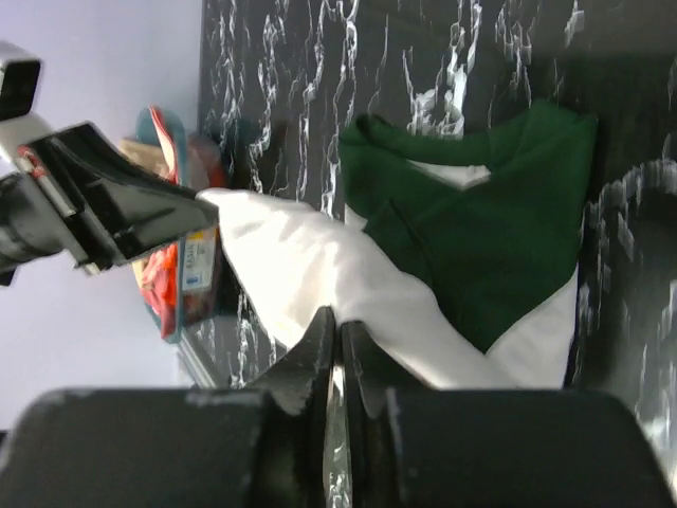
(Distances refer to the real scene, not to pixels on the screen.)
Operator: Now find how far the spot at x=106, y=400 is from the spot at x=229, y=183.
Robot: 62.9 centimeters
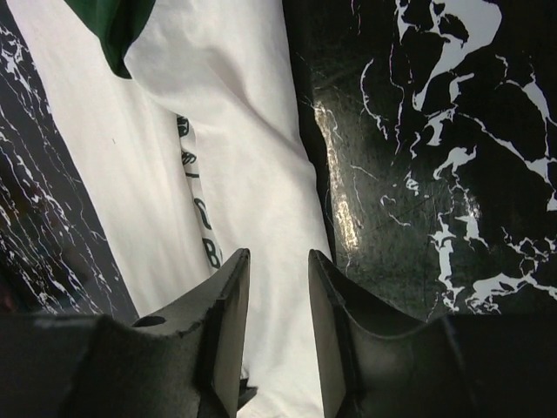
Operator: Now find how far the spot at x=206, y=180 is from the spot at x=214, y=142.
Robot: 3.2 centimeters
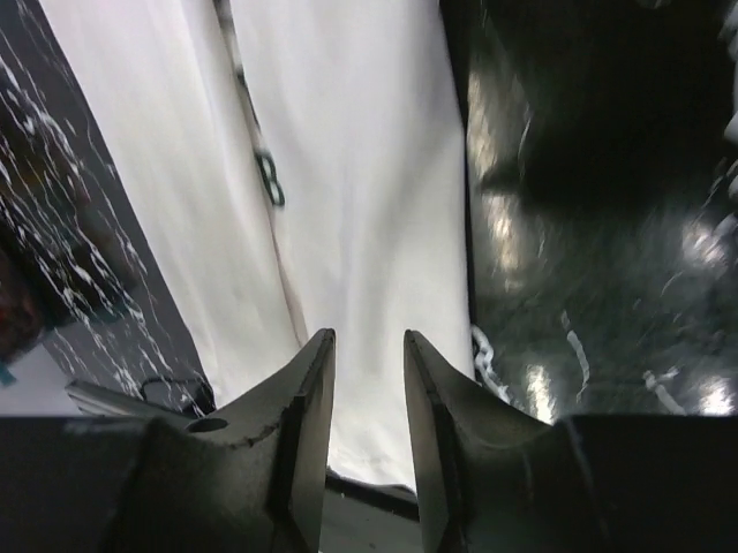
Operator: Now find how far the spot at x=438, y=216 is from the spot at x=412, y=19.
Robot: 7.3 centimeters
